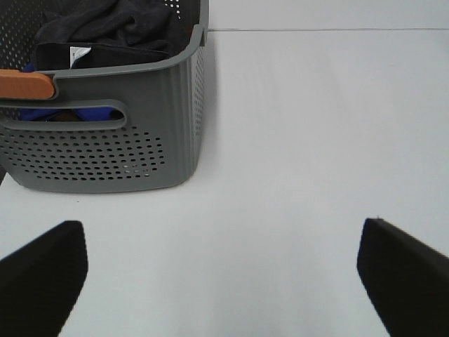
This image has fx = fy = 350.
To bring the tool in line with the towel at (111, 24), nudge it left.
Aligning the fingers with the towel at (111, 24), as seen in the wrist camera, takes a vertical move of 6.7 centimetres up.
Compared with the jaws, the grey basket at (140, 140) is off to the left.
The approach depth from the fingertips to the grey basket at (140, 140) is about 24.3 centimetres.
